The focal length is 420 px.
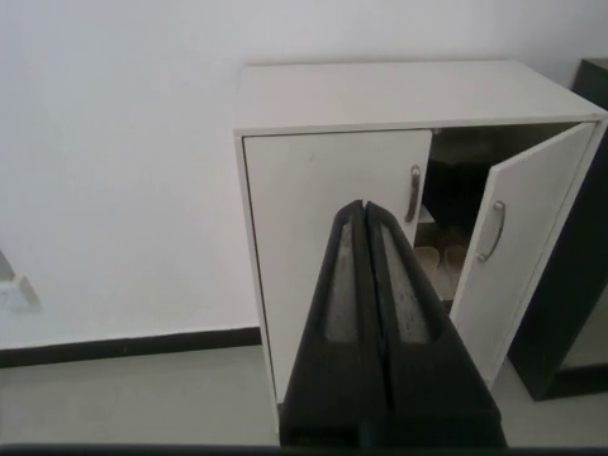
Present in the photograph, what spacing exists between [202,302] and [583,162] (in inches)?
32.75

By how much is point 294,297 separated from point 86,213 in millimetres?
482

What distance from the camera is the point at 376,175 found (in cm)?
53.2

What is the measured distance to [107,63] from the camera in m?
0.696

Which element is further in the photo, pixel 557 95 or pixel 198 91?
pixel 198 91

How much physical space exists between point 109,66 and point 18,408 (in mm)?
843

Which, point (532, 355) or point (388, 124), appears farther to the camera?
point (532, 355)

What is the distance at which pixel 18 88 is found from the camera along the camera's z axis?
27.87 inches

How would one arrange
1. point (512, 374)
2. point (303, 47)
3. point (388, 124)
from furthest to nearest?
point (512, 374) > point (303, 47) > point (388, 124)

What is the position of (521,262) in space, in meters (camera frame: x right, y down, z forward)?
(0.336, 0.054, 0.625)

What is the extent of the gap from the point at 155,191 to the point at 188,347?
46.2 cm

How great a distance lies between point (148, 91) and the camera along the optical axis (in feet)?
2.381

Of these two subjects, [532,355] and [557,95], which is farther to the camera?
[532,355]

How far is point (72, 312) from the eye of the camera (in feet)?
3.302

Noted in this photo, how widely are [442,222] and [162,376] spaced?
79.7 centimetres

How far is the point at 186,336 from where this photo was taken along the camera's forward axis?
42.29 inches

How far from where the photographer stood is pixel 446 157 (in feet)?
2.558

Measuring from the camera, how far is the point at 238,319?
1.070m

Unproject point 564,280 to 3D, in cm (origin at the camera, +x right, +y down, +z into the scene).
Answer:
(53.8, 10.8, 82.5)

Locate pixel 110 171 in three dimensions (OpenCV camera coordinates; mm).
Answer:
(-359, -105, 804)

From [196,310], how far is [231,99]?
0.540 meters

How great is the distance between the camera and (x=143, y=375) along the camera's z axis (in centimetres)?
106.6

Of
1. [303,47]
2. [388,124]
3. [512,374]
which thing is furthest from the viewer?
[512,374]
